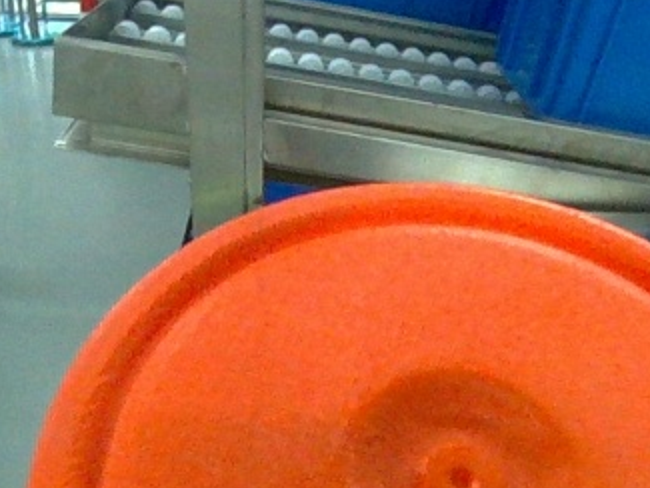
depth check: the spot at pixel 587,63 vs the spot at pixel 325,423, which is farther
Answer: spot at pixel 587,63
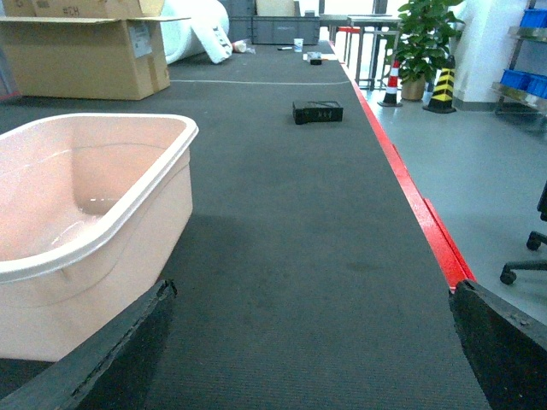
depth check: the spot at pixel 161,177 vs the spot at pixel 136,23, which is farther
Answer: spot at pixel 136,23
